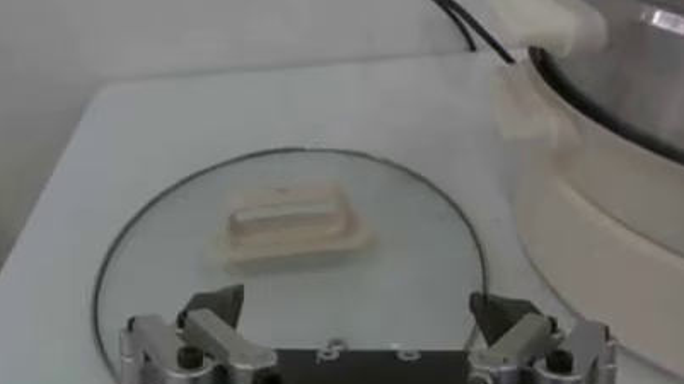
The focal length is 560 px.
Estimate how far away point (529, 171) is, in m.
0.374
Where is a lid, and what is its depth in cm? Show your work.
Location: (319, 226)
Endpoints: (107, 260), (478, 244)
Apparent size = sqrt((478 - 107)**2 + (260 - 244)**2) = 371 px
Actual size ~ 27.5 cm
Distance = focal length * actual size / apparent size = 560 * 27.5 / 371 = 41.5 cm
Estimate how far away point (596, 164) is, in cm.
30.3
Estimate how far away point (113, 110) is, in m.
0.592
